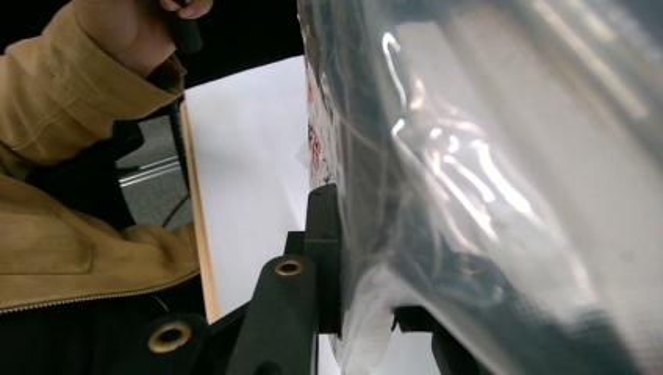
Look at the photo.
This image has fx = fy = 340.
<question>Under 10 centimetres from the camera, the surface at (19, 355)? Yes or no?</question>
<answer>No.</answer>
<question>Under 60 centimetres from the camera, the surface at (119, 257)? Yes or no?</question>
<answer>Yes.</answer>
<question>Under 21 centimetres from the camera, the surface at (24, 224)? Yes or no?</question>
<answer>No.</answer>
